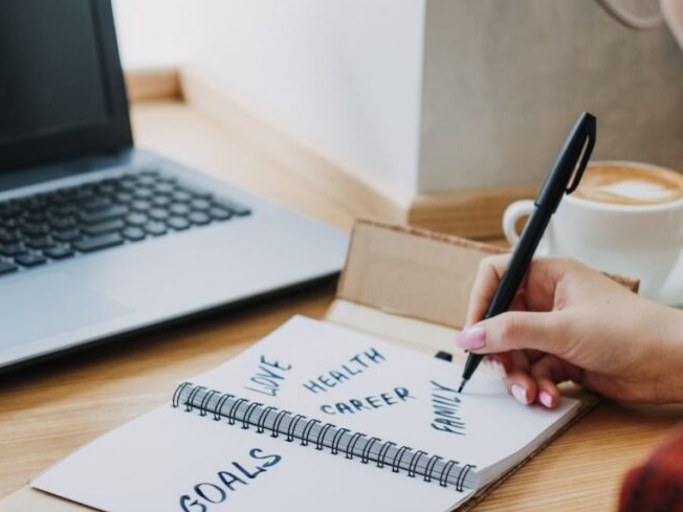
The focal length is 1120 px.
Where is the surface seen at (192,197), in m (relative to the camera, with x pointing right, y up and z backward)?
(-0.12, 0.05, -0.93)

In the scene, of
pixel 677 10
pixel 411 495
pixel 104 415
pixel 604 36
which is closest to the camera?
pixel 677 10

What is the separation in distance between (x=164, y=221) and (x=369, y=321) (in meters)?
0.21

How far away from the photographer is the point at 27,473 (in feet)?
2.01

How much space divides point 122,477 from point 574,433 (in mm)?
260

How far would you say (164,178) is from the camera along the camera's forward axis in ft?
3.17

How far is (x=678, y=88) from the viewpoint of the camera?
1029mm

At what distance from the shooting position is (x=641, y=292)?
2.65 ft

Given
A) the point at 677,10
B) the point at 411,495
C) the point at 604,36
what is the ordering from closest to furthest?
the point at 677,10
the point at 411,495
the point at 604,36

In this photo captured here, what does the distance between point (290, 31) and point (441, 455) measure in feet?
2.04

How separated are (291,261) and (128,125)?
0.28m

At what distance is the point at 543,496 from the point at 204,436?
0.19m

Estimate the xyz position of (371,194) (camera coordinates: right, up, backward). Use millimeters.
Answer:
(27, 55, -1002)

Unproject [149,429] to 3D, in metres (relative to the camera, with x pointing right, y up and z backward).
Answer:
(-0.11, -0.10, -0.64)

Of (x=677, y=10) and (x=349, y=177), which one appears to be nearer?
(x=677, y=10)

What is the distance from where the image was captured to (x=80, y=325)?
29.2 inches

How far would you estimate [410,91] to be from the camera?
943 mm

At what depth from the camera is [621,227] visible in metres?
0.76

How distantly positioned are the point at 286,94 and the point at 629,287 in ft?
1.75

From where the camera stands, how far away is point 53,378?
718mm

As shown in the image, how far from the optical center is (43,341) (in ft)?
2.36

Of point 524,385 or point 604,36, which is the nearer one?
point 524,385
